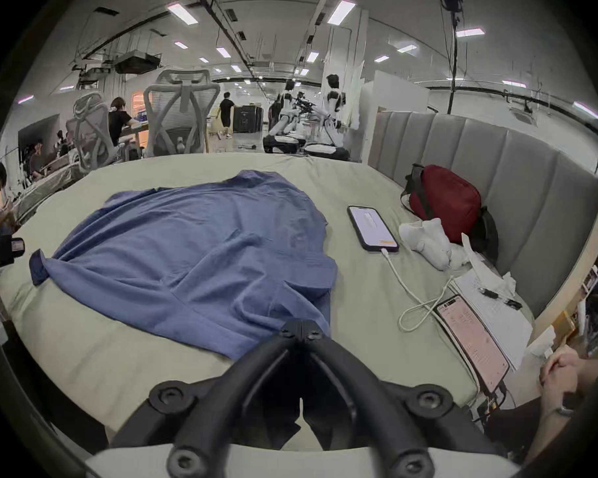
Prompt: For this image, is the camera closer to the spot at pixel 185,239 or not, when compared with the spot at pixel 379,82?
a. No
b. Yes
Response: b

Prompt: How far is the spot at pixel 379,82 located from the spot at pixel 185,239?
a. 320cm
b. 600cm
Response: a

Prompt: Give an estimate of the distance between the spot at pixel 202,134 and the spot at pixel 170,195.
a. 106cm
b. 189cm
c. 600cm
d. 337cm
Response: a

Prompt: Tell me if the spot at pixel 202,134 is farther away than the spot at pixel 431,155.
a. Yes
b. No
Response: a

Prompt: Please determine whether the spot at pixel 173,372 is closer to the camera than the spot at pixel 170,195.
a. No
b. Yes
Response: b

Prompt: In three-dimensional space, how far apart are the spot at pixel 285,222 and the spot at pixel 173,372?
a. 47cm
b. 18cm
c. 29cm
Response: c

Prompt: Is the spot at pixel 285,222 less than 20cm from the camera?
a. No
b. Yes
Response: a

